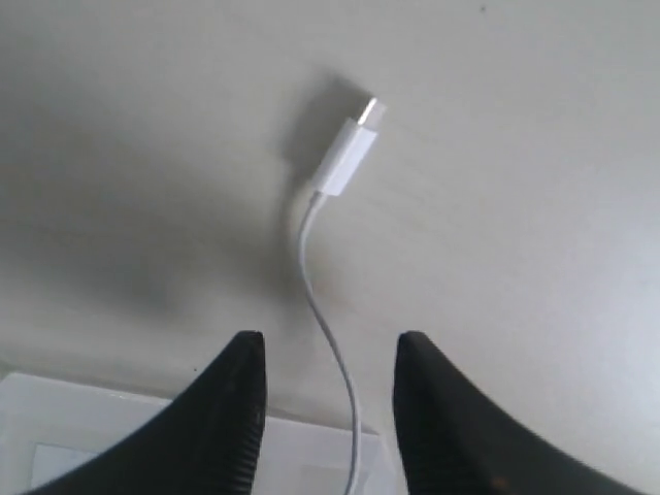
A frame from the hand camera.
How far is pixel (526,294) from me, looking through this camera in cm? 14.7
Please report the distance between the lens and pixel (196,65). (Unit: cm) 12.0
Given pixel (261,33) and pixel (315,300), return the one farther from the camera. pixel (315,300)
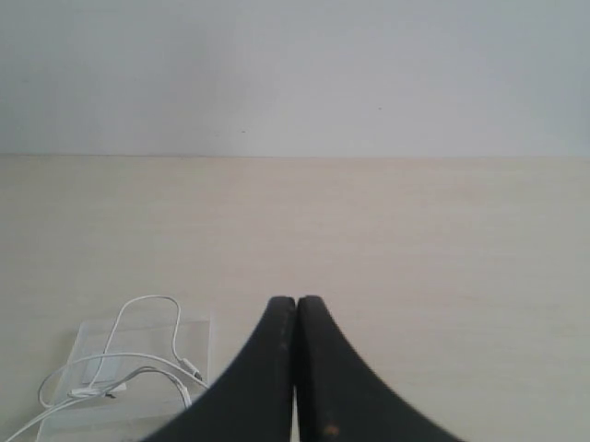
How far is pixel (444,403) from me, looking through this camera in cm? 32.6
Please report the distance between the lens and pixel (459,366). (Unit: cm) 35.4
Given pixel (78,275) and pixel (333,63), return the one farther from the camera. pixel (333,63)
